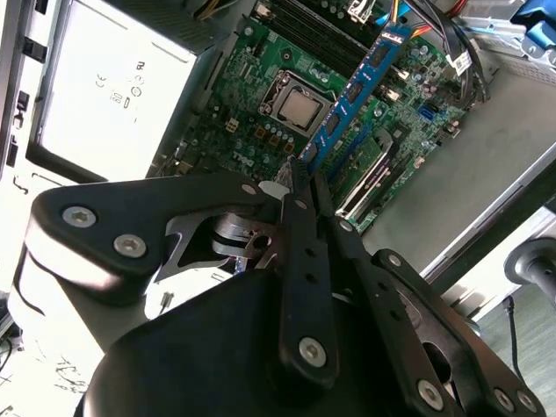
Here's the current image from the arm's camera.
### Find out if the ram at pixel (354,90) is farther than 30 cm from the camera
No

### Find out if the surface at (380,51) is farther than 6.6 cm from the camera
Yes

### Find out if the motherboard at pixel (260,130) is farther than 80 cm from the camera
No

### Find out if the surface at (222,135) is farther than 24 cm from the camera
Yes

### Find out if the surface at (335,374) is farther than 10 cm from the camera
No

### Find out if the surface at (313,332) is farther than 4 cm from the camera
Yes

